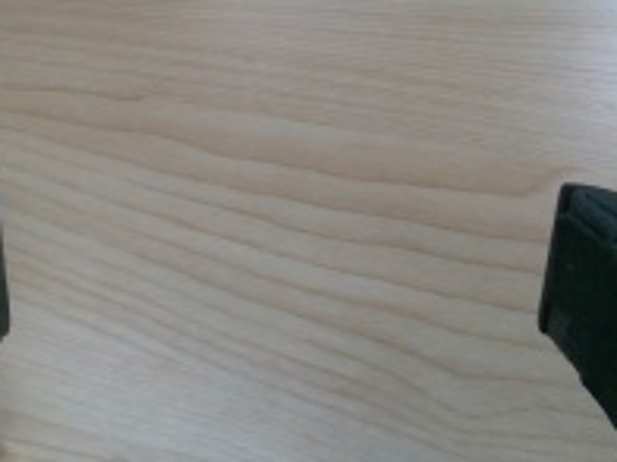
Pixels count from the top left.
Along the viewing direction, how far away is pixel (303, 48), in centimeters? 23.3 centimeters.
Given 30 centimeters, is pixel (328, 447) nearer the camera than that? Yes.
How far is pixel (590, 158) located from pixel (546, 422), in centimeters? 7.5 centimeters.
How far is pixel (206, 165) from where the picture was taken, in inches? 8.0 inches.
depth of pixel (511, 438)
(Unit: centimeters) 14.3 centimeters.
